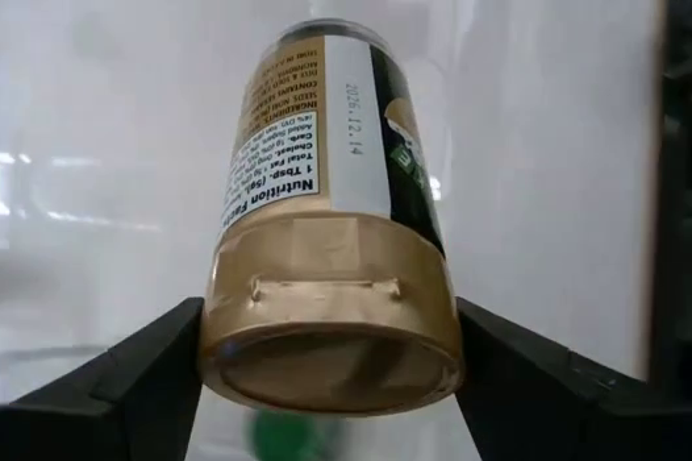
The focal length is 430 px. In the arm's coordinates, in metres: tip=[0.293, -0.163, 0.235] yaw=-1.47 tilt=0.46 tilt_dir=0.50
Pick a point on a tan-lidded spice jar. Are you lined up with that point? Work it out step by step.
Tan-lidded spice jar: pixel (325, 198)
Going straight down, the gripper lands at: (326, 316)
Error right in the image ≈ 0.003 m
Error up in the image ≈ 0.026 m
Image right, in the arm's axes = (cos(yaw), sin(yaw)) = (cos(-1.47), sin(-1.47)) = (0.101, -0.995)
Image up, in the arm's axes = (-sin(yaw), cos(yaw)) = (0.995, 0.101)
Move = error right * image right + error up * image up = 0.003 * (0.101, -0.995) + 0.026 * (0.995, 0.101) = (0.026, 0.000) m
Goal = tip + move = (0.293, -0.163) + (0.026, 0.000) = (0.319, -0.163) m
Distance to move = sqrt(0.026^2 + 0.000^2) = 0.026 m
Lined up (within 0.02 m)? 0.026 >= 0.02, so no
